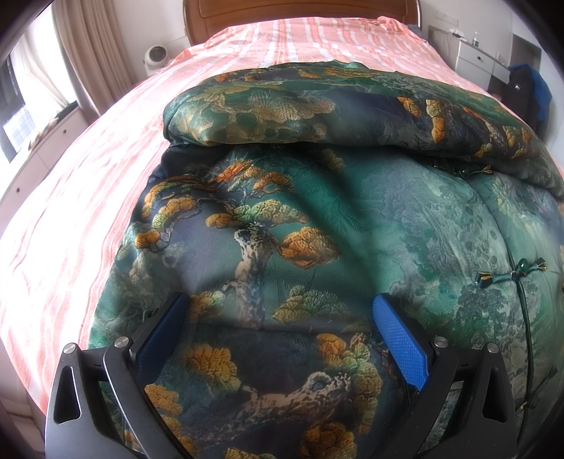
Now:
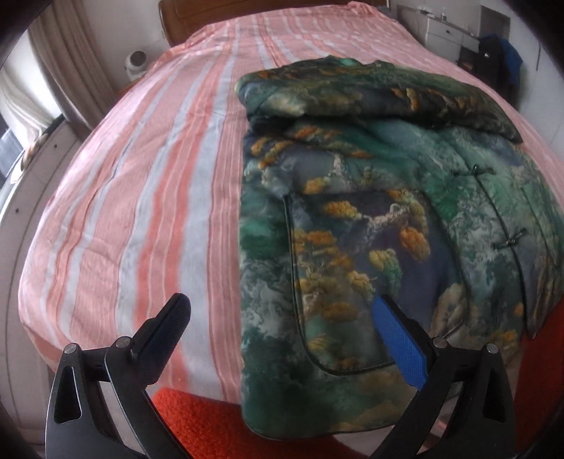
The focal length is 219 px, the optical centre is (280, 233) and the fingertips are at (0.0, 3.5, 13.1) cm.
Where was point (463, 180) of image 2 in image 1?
[496, 294]
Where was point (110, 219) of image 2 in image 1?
[40, 247]
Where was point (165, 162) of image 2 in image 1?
[94, 189]
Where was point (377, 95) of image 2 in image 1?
[366, 108]
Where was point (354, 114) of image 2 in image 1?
[319, 142]
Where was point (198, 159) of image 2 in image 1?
[113, 195]
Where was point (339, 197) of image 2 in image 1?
[221, 339]
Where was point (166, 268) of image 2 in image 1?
[53, 330]
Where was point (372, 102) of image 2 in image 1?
[352, 121]
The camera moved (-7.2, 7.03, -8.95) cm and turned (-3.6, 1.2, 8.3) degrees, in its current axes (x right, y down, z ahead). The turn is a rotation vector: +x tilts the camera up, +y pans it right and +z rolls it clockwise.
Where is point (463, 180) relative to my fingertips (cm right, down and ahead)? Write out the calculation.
Same point in image 1: (496, 294)
Lens distortion: too large to triangulate
Depth by eye ~ 17.0 cm
Right of the camera ~ 20.0 cm
Down from the camera ~ -5.8 cm
Offset = (right, down, depth) - fingertips = (20.0, -5.8, 17.0) - (0.0, 3.5, 13.1) = (20.0, -9.3, 3.9) cm
Between the fingers? no
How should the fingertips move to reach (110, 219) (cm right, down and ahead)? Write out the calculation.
Same point in image 1: (40, 247)
Lens distortion: too large to triangulate
Depth by eye ~ 23.2 cm
Right of the camera ~ -23.3 cm
Down from the camera ~ -2.0 cm
Offset = (right, down, depth) - fingertips = (-23.3, -2.0, 23.2) - (0.0, 3.5, 13.1) = (-23.3, -5.5, 10.1) cm
Between the fingers? no
